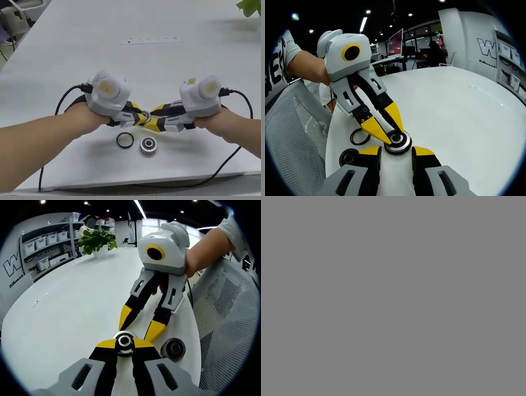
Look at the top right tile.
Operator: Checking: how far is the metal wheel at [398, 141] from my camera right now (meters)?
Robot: About 0.115 meters
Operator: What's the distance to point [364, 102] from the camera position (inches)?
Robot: About 10.6 inches
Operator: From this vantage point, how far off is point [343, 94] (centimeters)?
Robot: About 10.5 centimeters
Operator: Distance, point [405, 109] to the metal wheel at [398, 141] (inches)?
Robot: About 4.3 inches
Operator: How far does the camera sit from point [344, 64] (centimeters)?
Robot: About 8.8 centimeters
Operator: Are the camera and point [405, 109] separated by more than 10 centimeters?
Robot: Yes
